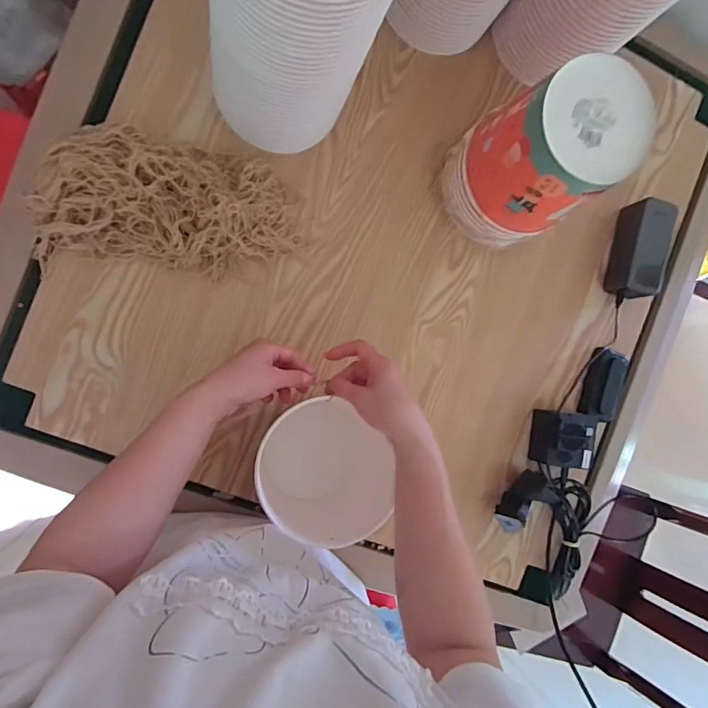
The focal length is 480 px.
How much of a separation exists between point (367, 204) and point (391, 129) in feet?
0.341

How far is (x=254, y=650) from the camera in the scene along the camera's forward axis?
0.952ft

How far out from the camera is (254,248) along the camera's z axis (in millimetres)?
596

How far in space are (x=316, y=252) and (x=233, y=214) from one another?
13.4cm

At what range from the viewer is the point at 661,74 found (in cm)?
77.7

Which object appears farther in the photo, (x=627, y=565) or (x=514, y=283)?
(x=627, y=565)

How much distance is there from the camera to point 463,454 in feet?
2.232

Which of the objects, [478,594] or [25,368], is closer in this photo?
[478,594]

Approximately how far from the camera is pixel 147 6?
23.37 inches

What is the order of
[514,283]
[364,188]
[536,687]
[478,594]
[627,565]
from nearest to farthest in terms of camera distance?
[478,594] → [364,188] → [514,283] → [627,565] → [536,687]

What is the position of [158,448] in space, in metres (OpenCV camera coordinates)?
(-0.177, 0.085, 0.413)

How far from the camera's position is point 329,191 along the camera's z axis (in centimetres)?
64.8

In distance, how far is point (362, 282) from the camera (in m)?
0.654

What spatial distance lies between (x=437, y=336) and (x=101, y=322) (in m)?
0.443

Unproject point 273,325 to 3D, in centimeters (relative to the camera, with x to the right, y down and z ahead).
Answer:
(-10.8, -3.6, 62.8)

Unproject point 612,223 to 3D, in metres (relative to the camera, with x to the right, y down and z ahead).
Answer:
(0.378, -0.191, 0.758)

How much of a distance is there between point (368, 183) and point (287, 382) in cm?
31.9

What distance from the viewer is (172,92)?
23.75 inches

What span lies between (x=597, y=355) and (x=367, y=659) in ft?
1.934

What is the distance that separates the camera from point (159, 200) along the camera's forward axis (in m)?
0.547

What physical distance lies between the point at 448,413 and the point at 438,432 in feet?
0.101

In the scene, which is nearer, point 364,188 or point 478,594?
point 478,594

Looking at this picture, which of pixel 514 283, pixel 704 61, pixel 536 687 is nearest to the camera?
pixel 514 283
